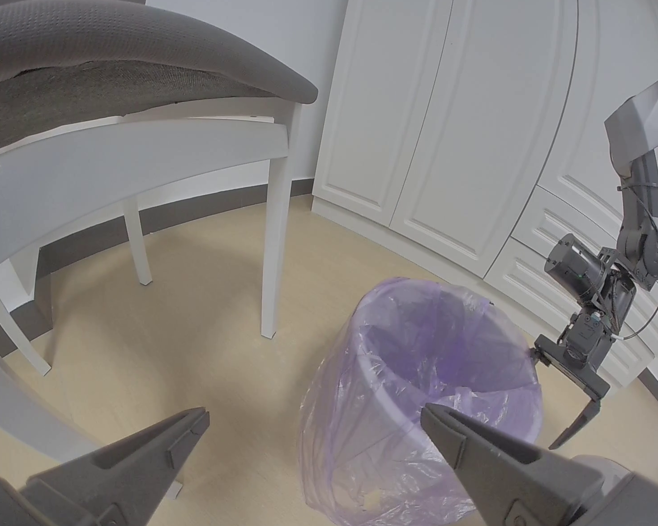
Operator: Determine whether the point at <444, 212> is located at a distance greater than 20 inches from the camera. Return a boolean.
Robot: true
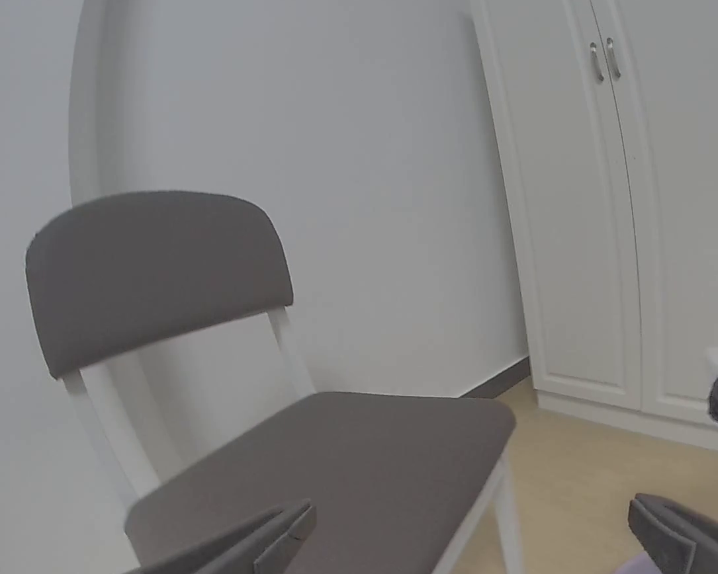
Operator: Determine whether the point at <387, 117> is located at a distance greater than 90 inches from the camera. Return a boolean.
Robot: false
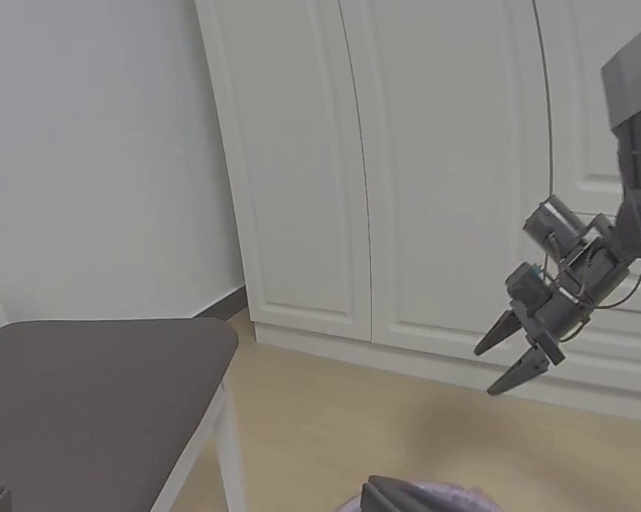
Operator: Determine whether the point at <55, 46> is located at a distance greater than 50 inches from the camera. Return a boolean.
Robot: false
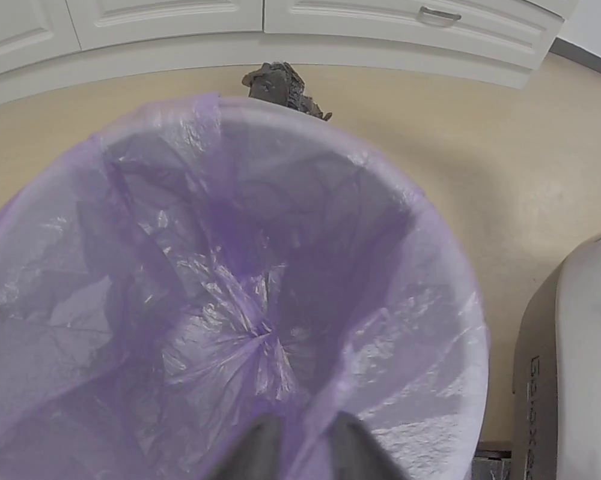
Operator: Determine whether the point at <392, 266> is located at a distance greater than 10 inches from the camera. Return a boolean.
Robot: false
